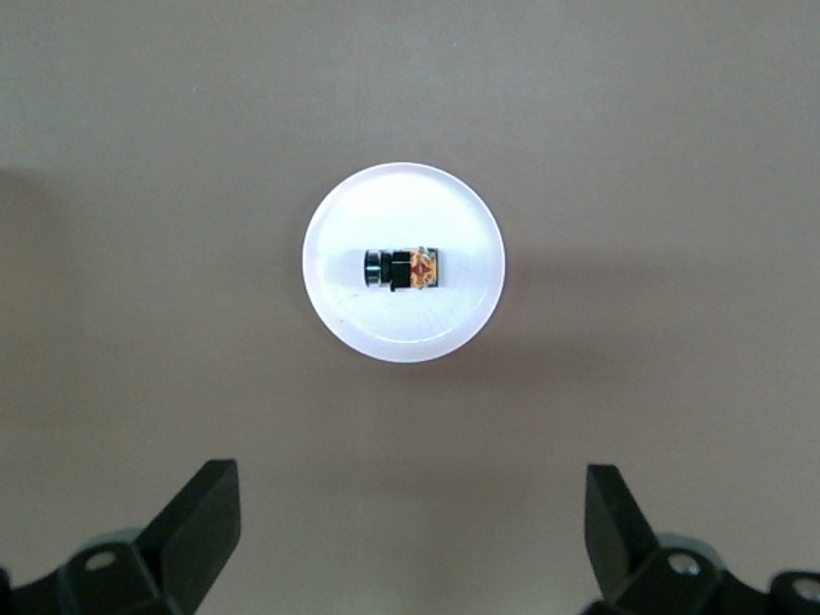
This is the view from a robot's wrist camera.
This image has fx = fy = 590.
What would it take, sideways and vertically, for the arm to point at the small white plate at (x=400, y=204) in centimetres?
Left by 3.7cm, then up by 7.0cm.
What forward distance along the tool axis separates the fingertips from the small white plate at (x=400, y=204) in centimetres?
~38.7cm.
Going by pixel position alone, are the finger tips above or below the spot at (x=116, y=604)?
Above.
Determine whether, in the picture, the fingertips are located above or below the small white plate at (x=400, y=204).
Below.
